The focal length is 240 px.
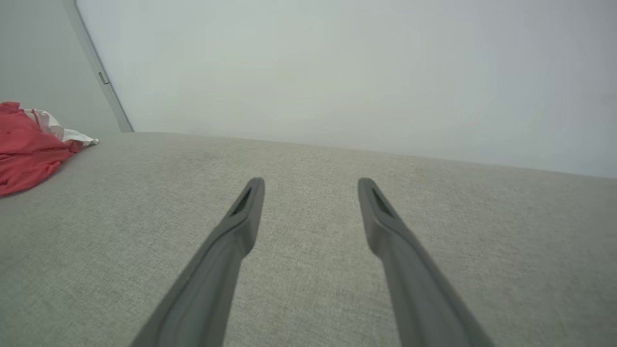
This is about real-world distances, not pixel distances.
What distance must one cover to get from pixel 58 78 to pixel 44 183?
0.493m

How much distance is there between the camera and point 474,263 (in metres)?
0.180

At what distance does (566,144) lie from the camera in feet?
1.331

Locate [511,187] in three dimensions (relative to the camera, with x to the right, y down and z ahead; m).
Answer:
(0.235, 0.019, 0.265)

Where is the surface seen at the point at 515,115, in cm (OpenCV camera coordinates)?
(37.8, -10.1, 41.5)

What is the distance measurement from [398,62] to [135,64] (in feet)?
2.370

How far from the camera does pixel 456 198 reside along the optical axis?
25.1 cm

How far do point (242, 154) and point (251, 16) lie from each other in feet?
1.068

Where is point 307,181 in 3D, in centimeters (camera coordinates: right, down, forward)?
(0.0, 1.3, 29.4)

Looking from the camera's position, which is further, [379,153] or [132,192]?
[379,153]

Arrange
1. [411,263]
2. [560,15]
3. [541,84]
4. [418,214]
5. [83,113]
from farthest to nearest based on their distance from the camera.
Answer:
[83,113]
[541,84]
[560,15]
[418,214]
[411,263]

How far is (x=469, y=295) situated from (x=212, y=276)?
6.96 inches

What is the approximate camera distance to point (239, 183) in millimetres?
297

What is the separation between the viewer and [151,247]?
214 millimetres

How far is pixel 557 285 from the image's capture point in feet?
0.521

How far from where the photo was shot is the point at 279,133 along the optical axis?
612mm

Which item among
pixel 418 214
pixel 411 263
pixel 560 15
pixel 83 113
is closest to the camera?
pixel 411 263

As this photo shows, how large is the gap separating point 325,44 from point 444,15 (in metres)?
0.212

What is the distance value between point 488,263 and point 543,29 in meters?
0.411

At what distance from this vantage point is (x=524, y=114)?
409 mm

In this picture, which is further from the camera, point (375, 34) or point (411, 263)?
point (375, 34)

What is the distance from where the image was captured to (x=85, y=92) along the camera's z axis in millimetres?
687

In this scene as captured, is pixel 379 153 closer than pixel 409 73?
Yes
